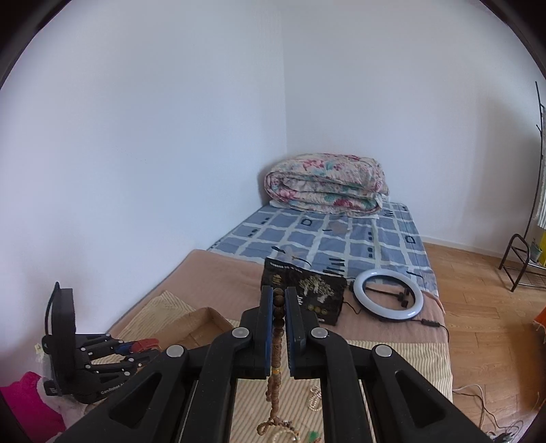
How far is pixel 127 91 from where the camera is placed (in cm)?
39.6

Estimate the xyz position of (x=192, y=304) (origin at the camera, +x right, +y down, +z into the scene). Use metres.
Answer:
(-0.259, 0.213, 0.612)

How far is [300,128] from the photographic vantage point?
149.4cm

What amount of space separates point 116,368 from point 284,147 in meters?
1.69

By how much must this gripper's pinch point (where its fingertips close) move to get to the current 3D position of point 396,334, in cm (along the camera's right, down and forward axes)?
(33.7, 23.4, 33.9)

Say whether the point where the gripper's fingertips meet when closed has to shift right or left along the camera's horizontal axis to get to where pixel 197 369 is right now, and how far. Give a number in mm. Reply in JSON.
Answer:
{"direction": "left", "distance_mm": 28}

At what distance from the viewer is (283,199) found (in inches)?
50.83

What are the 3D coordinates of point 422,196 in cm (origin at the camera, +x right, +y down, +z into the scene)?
(116.8, -32.2, 133.9)

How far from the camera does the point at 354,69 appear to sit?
1100 mm

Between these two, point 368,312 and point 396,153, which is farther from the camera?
point 396,153

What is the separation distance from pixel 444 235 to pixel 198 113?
195.5cm

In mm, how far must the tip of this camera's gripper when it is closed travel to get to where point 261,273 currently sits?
629

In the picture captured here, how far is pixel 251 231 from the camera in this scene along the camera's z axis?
1.09 m

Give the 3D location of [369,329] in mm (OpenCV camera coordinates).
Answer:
(265, 255, 502)

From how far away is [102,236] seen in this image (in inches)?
18.23

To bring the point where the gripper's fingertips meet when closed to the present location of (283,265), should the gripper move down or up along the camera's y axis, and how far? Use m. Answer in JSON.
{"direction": "down", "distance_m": 0.041}

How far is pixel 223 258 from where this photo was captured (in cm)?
82.3

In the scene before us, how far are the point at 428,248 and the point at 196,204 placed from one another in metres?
1.71

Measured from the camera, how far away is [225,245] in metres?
0.96

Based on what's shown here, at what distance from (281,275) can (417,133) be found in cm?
147.1

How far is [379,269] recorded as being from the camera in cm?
69.7

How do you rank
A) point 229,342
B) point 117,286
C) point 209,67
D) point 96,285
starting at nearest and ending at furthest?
point 229,342 → point 96,285 → point 117,286 → point 209,67

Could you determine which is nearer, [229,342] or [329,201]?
[229,342]

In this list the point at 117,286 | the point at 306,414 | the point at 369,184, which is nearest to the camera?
the point at 306,414

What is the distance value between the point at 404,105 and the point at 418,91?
0.614 feet

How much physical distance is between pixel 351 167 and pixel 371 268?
0.60 meters

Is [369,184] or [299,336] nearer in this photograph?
[299,336]
